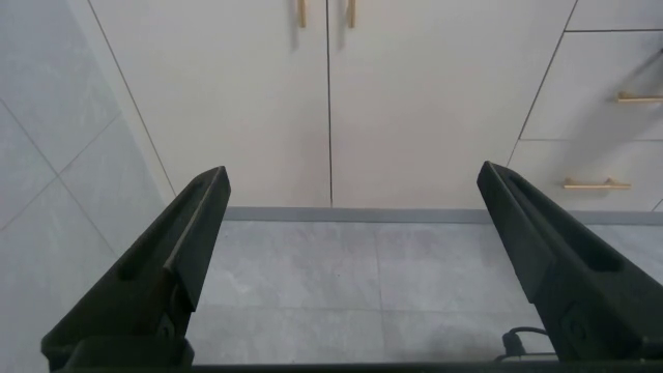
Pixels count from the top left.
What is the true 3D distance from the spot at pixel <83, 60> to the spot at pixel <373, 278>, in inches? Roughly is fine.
28

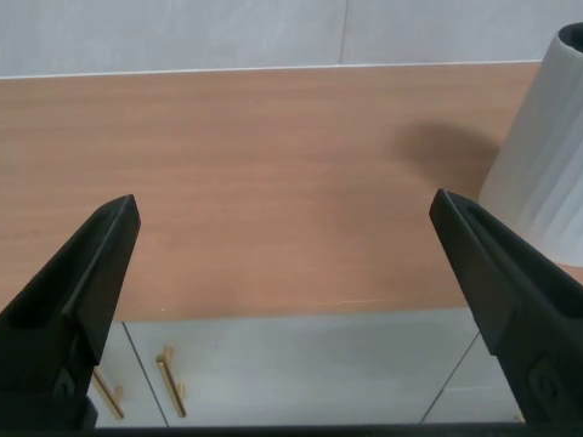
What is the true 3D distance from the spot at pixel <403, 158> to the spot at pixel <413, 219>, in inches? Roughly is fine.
5

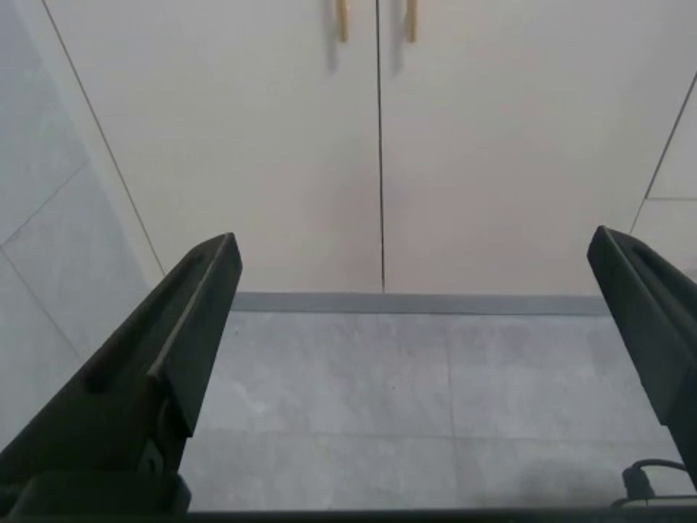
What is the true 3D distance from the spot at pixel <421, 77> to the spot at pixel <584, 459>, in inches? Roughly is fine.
24

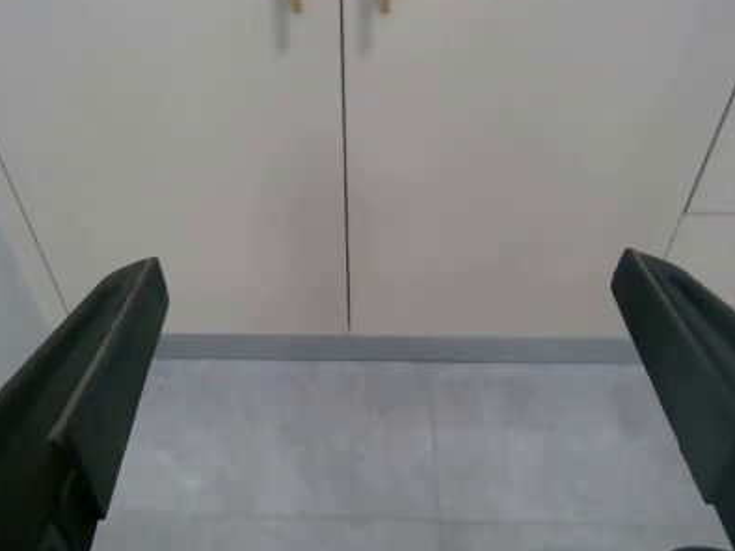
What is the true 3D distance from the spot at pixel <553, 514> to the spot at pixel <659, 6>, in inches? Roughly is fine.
23

